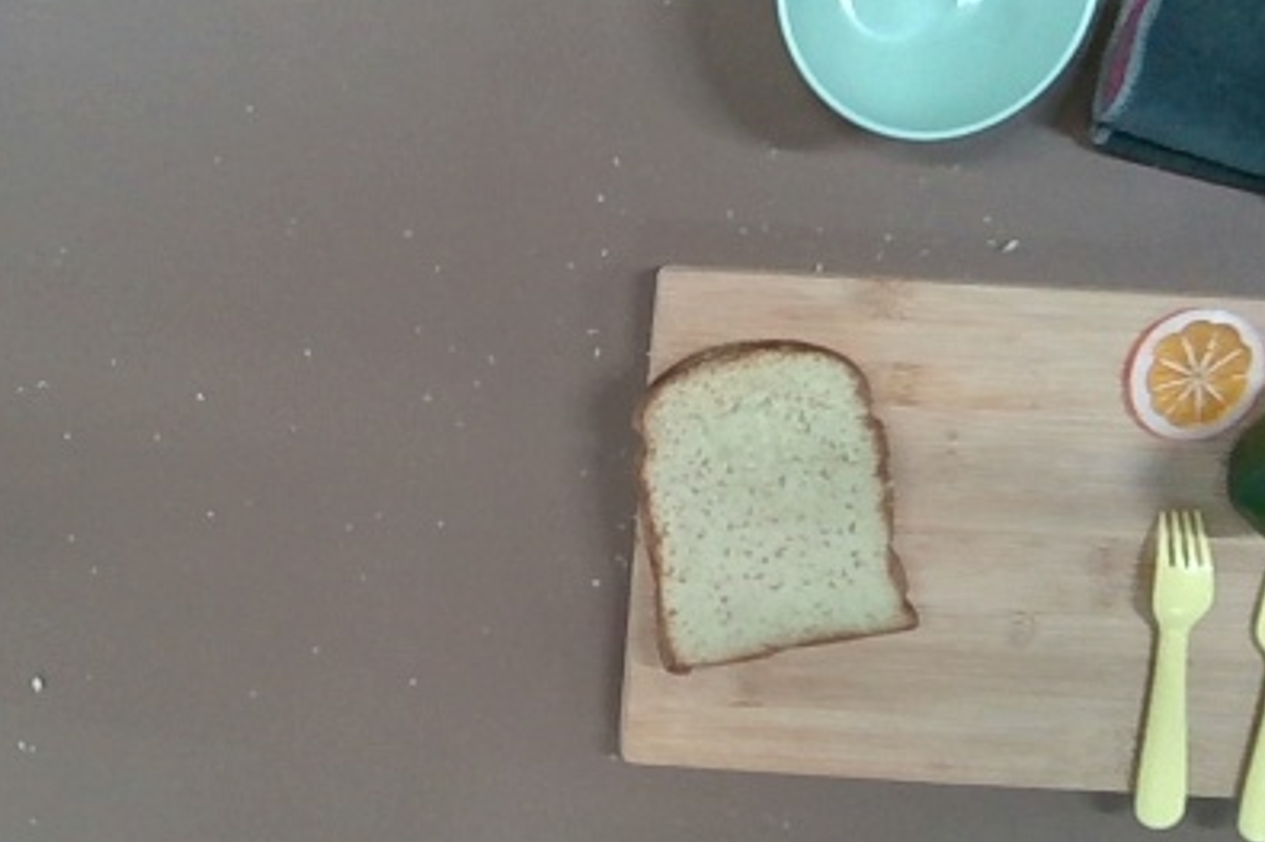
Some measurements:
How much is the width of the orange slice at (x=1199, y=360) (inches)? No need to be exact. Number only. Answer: 2
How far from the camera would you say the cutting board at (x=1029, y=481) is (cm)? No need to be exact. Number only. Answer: 55
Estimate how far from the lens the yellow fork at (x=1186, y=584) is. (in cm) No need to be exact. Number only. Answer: 55
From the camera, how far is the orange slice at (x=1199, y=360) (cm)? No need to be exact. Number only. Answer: 53
